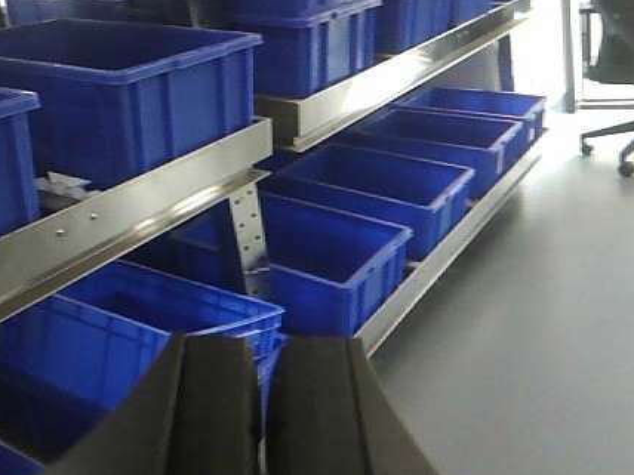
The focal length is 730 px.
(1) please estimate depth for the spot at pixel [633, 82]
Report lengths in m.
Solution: 3.02
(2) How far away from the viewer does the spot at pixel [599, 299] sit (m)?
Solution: 2.10
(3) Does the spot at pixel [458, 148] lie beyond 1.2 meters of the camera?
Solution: yes
